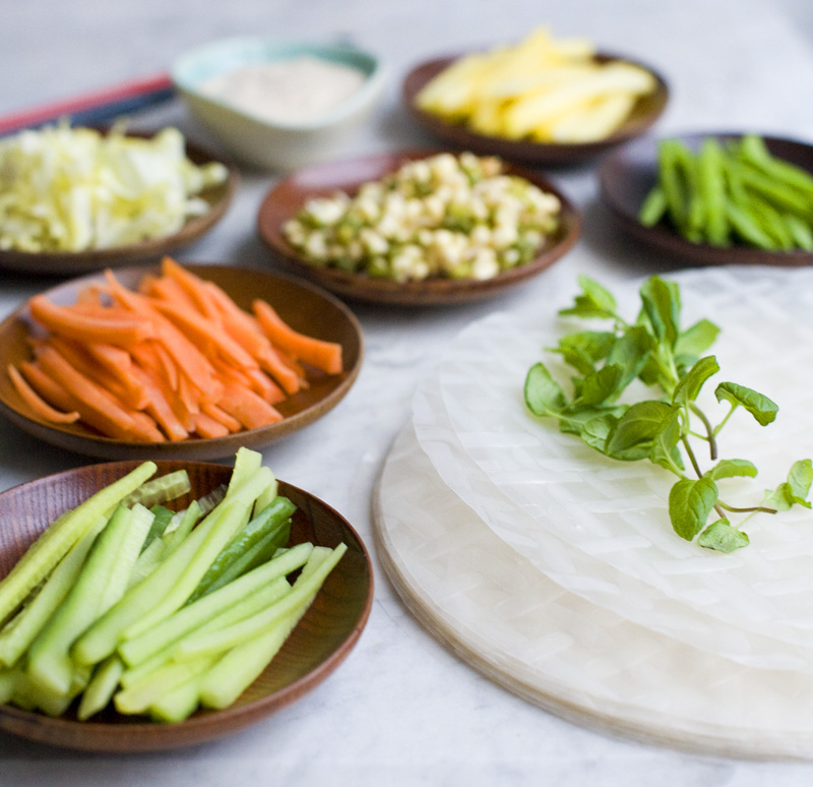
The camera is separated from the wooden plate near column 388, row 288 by 51.1 cm.
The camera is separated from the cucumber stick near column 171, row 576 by 36.4 cm.
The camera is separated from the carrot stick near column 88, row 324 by 44.7 cm.
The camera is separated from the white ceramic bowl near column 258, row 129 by 60.7 cm.
